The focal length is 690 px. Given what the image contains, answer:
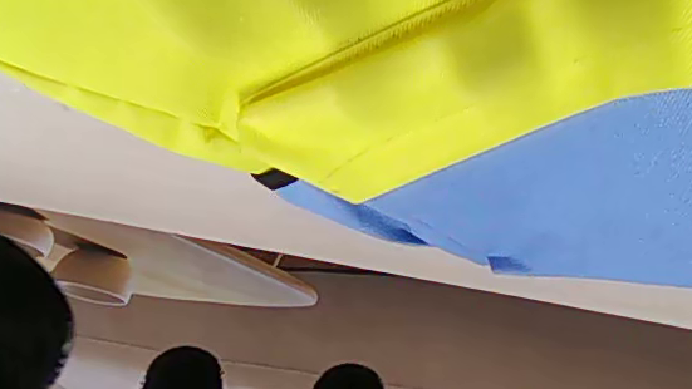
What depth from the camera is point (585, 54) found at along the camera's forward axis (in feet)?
0.584

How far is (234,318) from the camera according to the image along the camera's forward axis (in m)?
0.649

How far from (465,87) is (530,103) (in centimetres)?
2.0

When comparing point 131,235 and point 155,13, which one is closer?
point 155,13

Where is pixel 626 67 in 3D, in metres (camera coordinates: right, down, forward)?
(0.071, -0.032, 0.179)

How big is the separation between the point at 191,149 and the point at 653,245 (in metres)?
0.181

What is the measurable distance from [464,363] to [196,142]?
351mm

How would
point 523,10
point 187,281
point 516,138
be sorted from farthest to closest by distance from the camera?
point 187,281 → point 516,138 → point 523,10

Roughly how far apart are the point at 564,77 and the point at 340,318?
0.443 metres

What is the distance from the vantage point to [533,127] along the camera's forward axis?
0.213 metres

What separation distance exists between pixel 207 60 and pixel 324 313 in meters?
0.422

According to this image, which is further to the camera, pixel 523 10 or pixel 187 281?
pixel 187 281

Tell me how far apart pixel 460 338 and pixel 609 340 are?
0.114 meters

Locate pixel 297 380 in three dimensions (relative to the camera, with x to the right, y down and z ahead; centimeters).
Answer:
(-4.3, 16.3, 58.7)

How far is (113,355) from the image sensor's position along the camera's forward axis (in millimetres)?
688

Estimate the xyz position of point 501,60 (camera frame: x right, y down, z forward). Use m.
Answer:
(0.041, -0.035, 0.186)

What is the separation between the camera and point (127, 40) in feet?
0.684

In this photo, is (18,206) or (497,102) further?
(18,206)

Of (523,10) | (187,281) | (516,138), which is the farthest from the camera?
(187,281)

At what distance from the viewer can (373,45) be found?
0.203m

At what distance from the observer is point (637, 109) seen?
0.649ft

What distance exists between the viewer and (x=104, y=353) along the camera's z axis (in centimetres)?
69.5

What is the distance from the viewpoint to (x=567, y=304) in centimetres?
50.5
